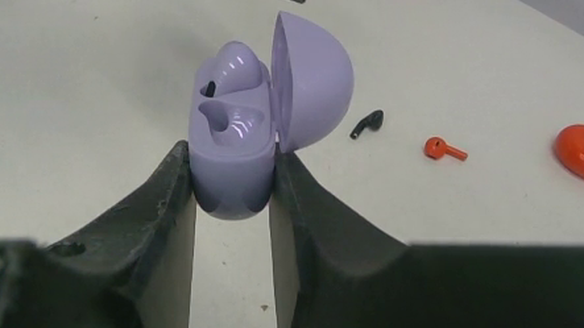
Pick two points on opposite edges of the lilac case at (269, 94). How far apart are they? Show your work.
Actual size ≈ 4.7 cm
Opposite edges: (192, 181), (326, 31)
Size in the image = √((326 − 192)² + (181 − 31)²) = 201 px
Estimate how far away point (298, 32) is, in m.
0.121
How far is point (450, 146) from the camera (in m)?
0.388
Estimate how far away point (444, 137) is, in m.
0.405
